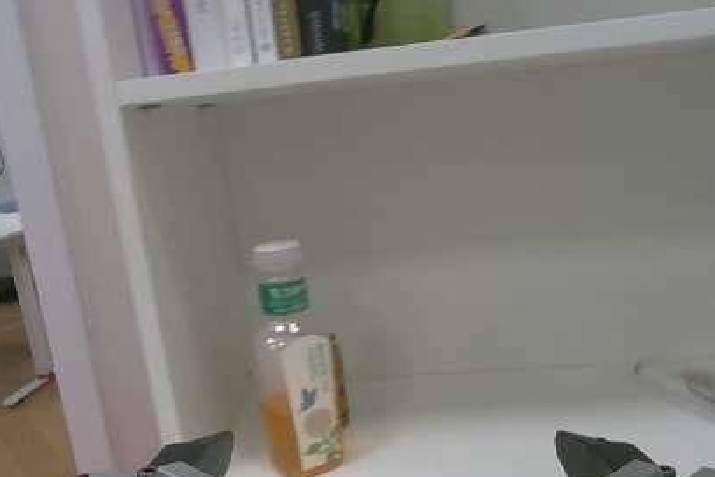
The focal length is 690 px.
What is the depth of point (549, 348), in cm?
77.6
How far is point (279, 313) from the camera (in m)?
0.57
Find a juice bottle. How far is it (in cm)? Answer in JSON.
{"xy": [300, 386], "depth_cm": 57.6}
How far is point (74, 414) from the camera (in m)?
0.87
